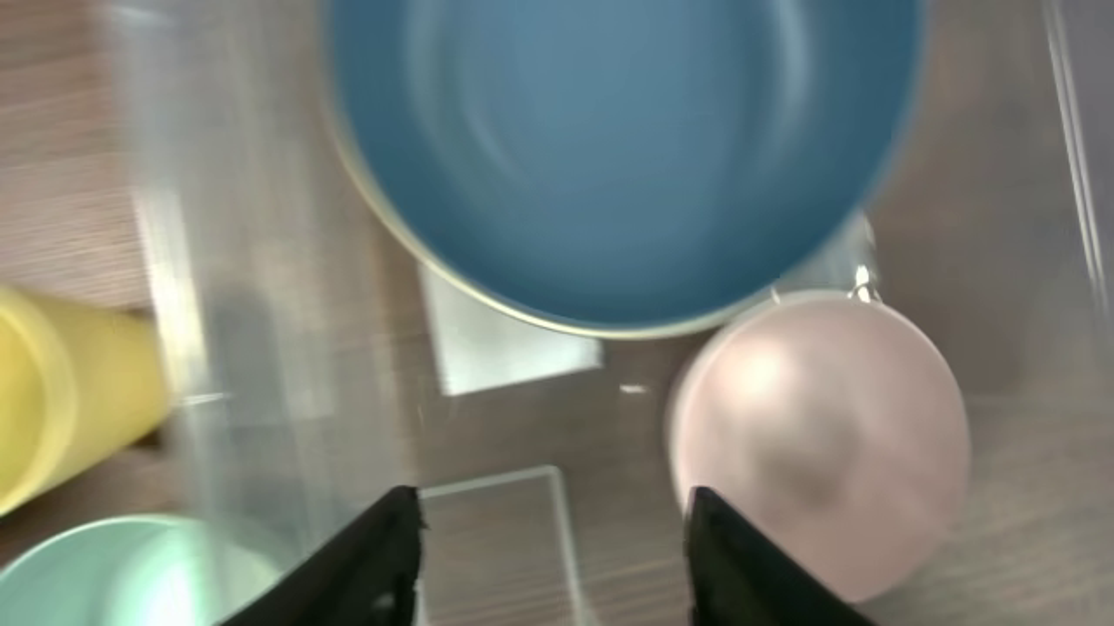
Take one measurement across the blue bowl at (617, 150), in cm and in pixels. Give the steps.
Physical size: about 18.7 cm
Opposite edges: (350, 168), (883, 168)
Size in pixels = 883 - 350 = 533 px
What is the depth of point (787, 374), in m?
0.261
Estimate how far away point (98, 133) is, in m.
0.242
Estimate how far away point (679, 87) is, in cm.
25.5
